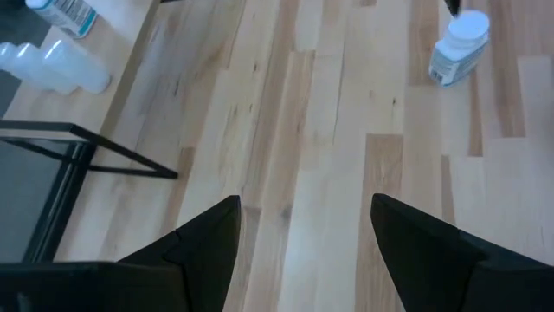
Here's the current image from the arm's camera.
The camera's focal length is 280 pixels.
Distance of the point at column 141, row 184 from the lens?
about 46.5 centimetres

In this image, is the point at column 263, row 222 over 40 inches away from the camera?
no

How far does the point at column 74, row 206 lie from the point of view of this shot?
about 49.3 centimetres

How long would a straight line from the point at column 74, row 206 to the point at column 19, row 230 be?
about 11.8 centimetres

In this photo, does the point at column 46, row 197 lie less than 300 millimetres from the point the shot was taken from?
no

